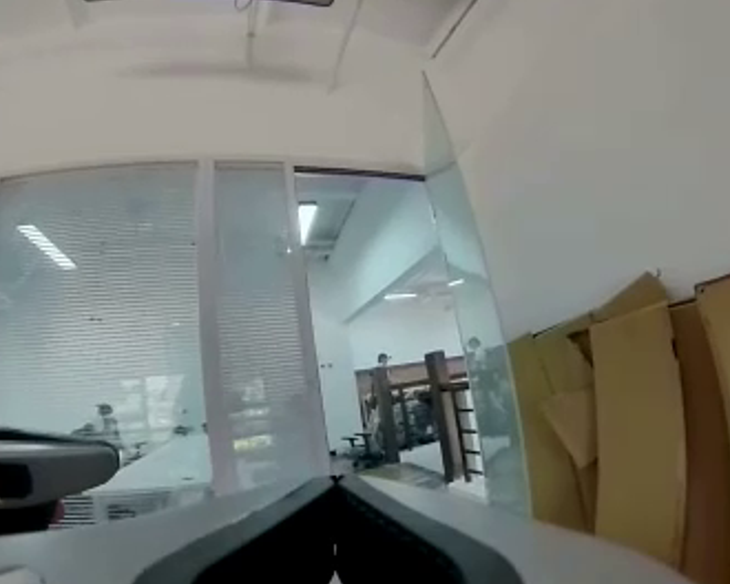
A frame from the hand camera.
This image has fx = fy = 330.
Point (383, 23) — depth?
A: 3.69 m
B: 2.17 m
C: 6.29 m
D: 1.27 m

B: 2.17 m

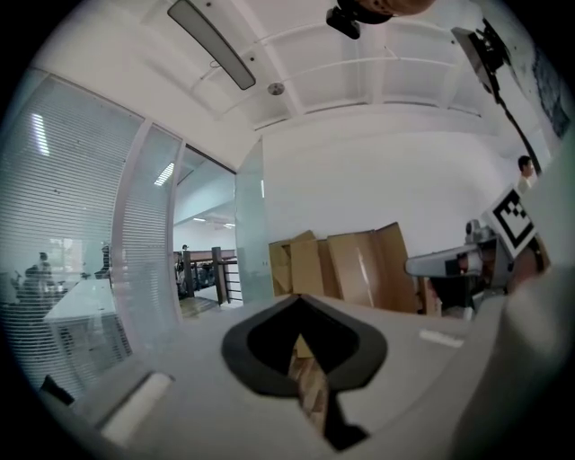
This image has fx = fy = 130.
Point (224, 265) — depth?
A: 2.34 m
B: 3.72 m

A: 2.34 m

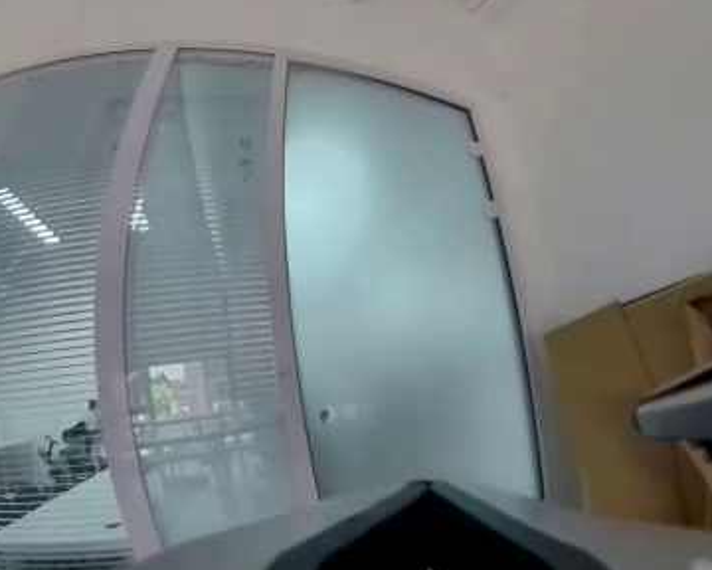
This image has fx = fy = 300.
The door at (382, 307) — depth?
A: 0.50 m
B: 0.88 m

B: 0.88 m

